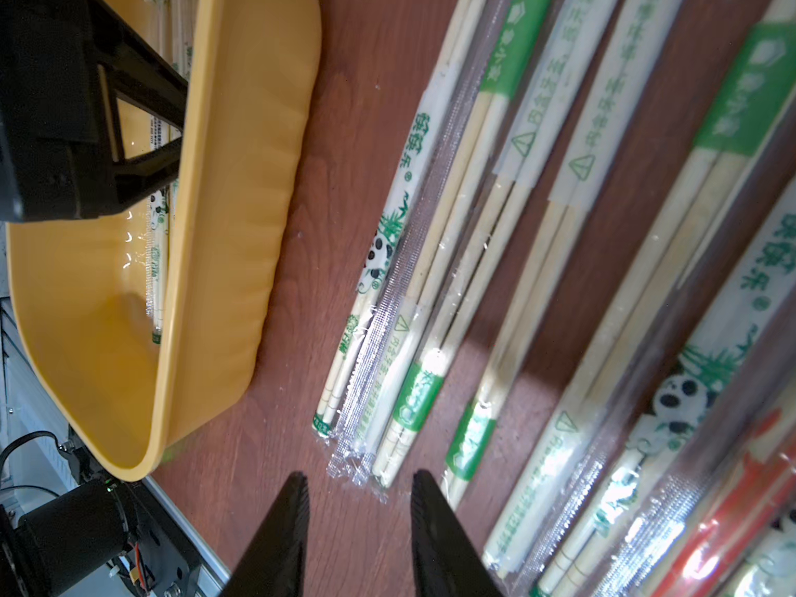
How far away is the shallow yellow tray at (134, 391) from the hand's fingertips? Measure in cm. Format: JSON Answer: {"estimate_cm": 18.8}
